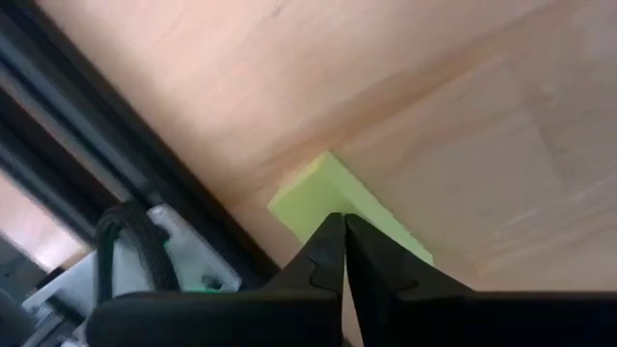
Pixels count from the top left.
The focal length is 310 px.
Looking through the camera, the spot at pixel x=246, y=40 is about 10.4 centimetres away.
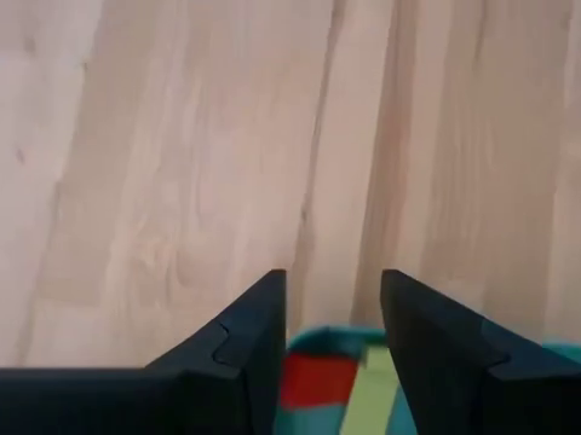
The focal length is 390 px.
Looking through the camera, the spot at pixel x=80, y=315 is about 29.4 centimetres away.
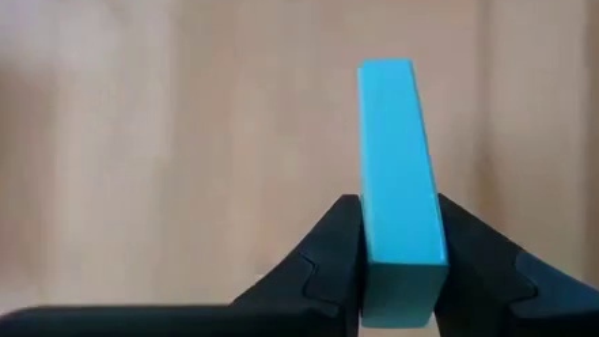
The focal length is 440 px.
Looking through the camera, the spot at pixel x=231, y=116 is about 27.2 centimetres away.
